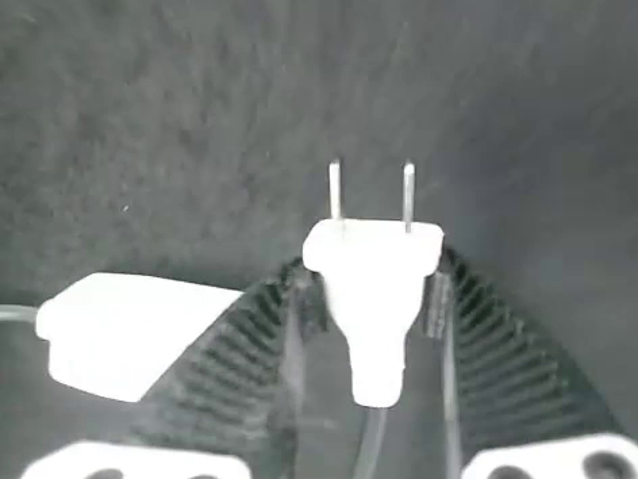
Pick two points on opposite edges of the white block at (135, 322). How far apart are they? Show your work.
Physical span ~ 3.4 cm
Edge pixels: (123, 401), (143, 276)
Apparent span = sqrt((143 - 123)**2 + (401 - 276)**2) = 127 px
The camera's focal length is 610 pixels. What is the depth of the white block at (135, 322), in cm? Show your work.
Depth = focal length * physical span / apparent span = 610 * 3.4 / 127 = 16.3 cm
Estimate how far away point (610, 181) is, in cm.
15.8
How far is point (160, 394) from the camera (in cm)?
8.9
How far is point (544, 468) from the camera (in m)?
0.08
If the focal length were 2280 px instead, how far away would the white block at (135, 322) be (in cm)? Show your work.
Depth = focal length * physical span / apparent span = 2280 * 3.4 / 127 = 61.0 cm
